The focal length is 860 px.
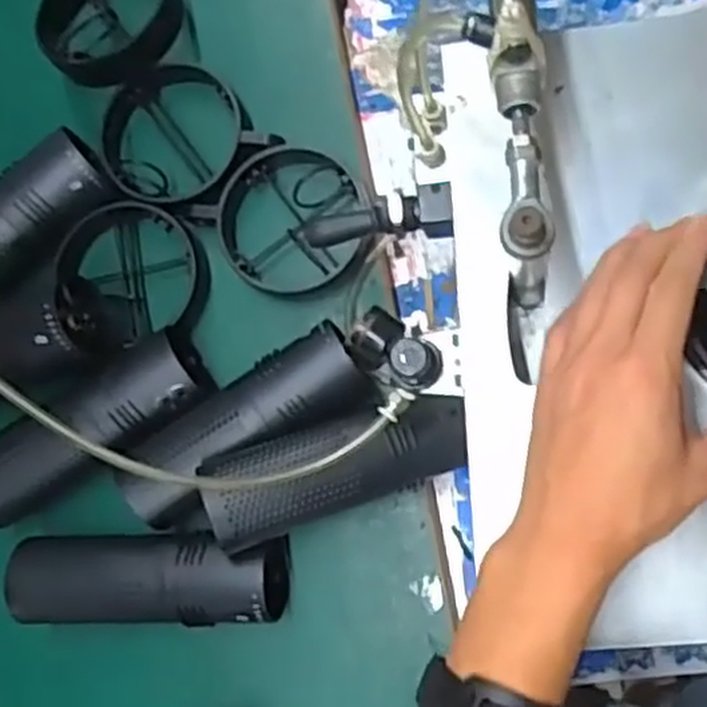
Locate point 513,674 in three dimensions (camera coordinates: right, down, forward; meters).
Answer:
(0.060, 0.121, 0.315)

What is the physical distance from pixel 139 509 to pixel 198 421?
0.064 m

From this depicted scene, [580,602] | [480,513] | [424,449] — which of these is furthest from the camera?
[424,449]

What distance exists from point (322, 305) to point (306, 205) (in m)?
0.070

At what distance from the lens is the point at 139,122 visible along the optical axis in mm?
632

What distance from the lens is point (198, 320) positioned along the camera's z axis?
1.972ft

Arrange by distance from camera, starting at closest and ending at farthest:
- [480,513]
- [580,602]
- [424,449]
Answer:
[580,602] → [480,513] → [424,449]

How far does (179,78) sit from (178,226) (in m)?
0.114

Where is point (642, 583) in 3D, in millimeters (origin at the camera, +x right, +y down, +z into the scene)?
(132, 105, 378)

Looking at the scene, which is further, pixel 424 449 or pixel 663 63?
pixel 424 449

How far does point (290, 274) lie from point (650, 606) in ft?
1.038

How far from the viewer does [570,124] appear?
421 mm

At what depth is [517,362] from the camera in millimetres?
419

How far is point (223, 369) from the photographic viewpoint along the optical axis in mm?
596

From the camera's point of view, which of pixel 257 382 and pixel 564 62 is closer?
pixel 564 62

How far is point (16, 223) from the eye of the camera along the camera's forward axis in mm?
592

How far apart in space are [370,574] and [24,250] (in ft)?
1.028

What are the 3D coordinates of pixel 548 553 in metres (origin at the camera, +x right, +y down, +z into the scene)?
(0.076, 0.079, 0.328)

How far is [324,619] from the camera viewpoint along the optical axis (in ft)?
1.795

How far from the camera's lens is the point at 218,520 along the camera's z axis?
485 mm

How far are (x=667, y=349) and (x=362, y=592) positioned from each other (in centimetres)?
28.6

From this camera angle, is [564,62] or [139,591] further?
[139,591]

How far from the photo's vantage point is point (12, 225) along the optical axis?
592mm
